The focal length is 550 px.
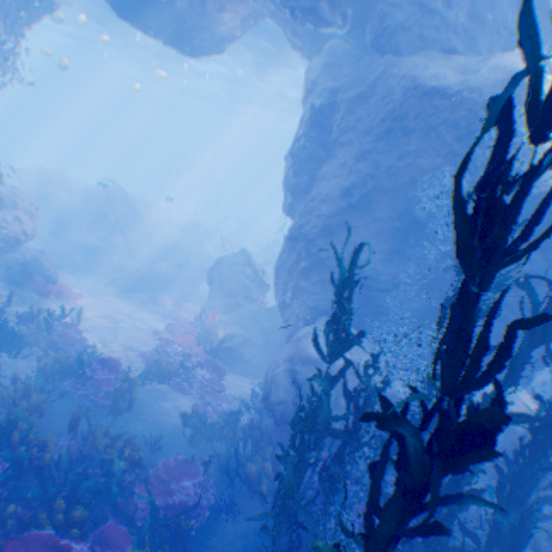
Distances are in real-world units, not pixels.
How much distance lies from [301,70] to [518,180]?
30472mm

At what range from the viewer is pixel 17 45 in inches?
744

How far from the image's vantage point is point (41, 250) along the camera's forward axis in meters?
20.2

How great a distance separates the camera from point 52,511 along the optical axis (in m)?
8.18

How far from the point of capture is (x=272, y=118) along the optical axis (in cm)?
5639

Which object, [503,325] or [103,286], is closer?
[503,325]

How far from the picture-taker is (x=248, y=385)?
55.6ft

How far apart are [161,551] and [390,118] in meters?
10.7

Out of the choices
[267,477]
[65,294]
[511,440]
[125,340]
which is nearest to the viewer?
[267,477]

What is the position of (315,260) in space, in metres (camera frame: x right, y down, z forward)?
(0.96, -0.34, 14.47)

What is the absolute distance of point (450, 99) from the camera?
1261 centimetres

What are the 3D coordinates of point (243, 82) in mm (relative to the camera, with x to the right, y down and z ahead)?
(-2588, -14004, 41440)

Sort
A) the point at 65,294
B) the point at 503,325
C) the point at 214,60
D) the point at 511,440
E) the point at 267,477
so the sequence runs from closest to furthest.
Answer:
the point at 267,477 < the point at 511,440 < the point at 503,325 < the point at 65,294 < the point at 214,60

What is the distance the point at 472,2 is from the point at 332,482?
12.6 m

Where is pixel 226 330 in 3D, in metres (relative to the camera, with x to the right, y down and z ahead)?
(-1.67, 1.84, 17.58)

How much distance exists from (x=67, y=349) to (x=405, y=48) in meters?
11.7

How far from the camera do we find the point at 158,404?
1352cm

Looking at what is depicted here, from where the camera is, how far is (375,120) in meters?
14.0

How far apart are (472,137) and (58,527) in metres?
11.1

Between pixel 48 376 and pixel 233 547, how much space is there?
5918mm

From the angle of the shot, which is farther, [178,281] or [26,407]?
[178,281]

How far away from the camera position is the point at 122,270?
990 inches

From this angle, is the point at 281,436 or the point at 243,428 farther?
the point at 243,428
